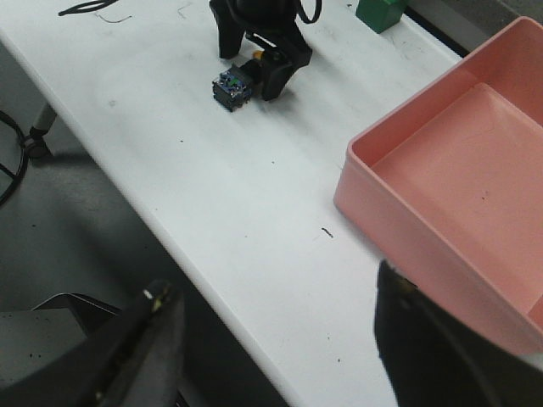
On which side, left or right, of the fingers is the pink bin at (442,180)?
[A] right [B] left
Answer:
[A]
how far ahead along the gripper direction is the pink bin
[A] 14 inches [B] 21 inches
Answer:
[A]
